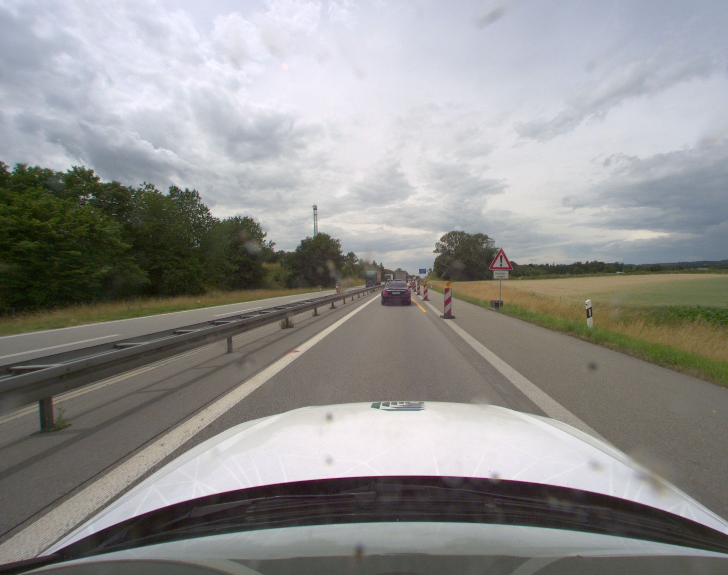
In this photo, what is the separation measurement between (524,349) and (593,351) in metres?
1.32

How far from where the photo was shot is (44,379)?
3.75m

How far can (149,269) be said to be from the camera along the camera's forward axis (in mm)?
41274

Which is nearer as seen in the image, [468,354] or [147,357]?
[147,357]

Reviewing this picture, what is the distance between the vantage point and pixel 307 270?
78487 mm

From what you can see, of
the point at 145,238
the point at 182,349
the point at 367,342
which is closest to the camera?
the point at 182,349

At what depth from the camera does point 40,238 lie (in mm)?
30835

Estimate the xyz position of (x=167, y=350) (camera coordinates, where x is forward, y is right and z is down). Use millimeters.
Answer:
(5518, -3078, 985)

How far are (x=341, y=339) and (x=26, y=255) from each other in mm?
33802

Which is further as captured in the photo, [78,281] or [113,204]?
[113,204]

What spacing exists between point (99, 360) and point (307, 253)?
73.9m

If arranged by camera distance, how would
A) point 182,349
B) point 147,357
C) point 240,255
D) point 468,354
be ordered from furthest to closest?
1. point 240,255
2. point 468,354
3. point 182,349
4. point 147,357

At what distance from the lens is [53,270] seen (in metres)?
31.1

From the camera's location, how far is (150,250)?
140ft

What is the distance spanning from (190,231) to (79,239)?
632 inches

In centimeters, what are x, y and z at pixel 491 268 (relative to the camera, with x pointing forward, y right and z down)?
(1508, 616, -87)

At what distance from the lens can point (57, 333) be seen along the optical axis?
531 inches

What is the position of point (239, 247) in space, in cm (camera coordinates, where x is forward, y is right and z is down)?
(6332, -2291, -753)

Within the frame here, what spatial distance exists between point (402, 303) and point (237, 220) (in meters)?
55.5

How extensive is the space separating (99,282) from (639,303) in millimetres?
52737

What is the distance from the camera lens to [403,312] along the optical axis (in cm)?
1528

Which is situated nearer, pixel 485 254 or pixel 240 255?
pixel 485 254

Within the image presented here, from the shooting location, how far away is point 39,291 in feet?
99.0
